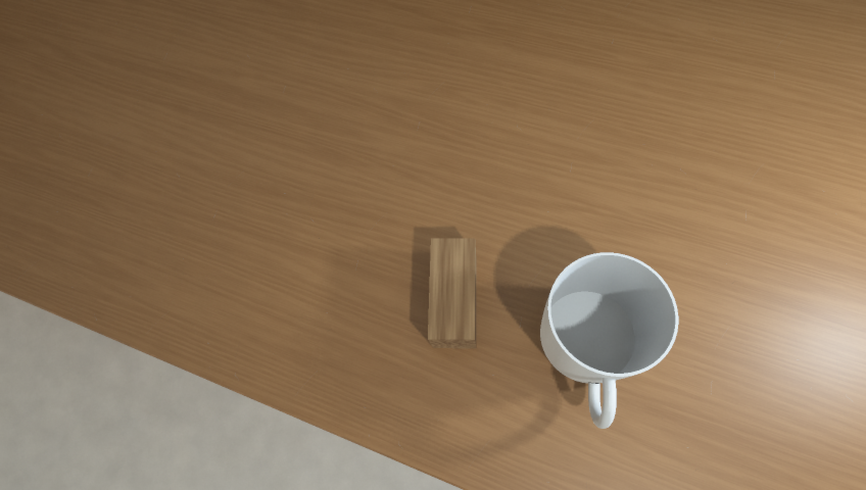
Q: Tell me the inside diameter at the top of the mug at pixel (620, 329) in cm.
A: 9.5 centimetres
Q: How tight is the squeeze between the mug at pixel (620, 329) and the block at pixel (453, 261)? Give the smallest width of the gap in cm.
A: 6.1 centimetres
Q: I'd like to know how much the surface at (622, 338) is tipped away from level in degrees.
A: 0°
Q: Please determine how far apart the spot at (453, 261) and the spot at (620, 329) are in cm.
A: 17.6 centimetres
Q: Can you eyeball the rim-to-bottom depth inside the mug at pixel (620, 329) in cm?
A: 10.2 centimetres
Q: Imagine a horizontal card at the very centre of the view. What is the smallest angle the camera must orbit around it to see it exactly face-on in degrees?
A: 21°
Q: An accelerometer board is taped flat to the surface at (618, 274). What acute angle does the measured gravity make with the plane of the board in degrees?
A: 2°
